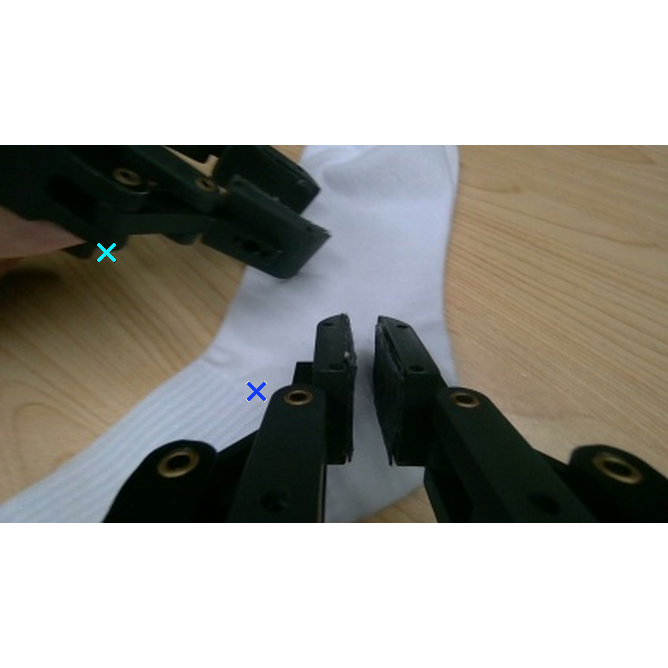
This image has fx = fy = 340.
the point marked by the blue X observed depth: 12.5 cm
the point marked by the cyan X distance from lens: 16.5 cm
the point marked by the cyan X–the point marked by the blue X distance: 10.9 cm
